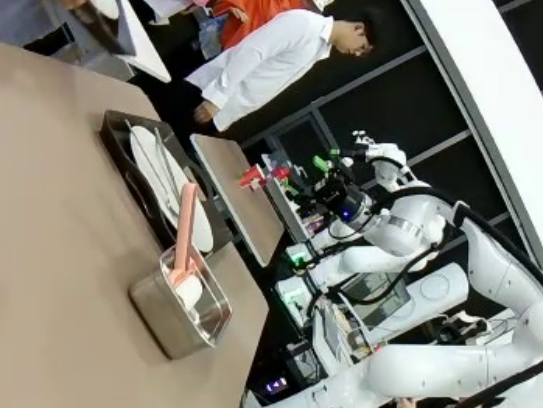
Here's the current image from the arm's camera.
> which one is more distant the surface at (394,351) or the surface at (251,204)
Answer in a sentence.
The surface at (251,204) is more distant.
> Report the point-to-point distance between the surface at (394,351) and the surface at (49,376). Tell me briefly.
Roughly 0.81 m.
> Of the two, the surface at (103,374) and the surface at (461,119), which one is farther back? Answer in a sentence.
I'd go with the surface at (461,119).
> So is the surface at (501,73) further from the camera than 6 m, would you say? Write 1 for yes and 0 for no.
0
